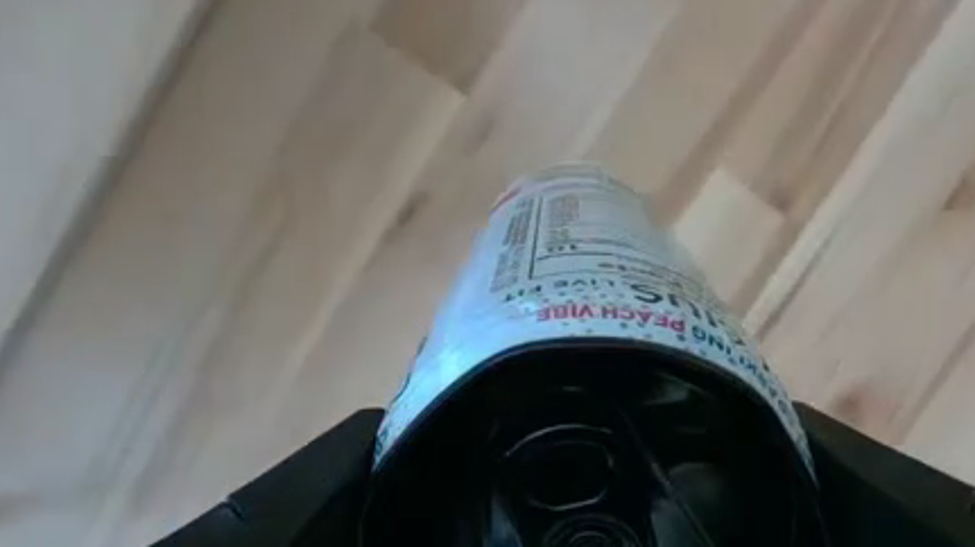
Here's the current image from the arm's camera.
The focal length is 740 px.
Input: Depth reading at the canned beverage? I need it in millimetres. No need to be exact.
Output: roughly 86 millimetres
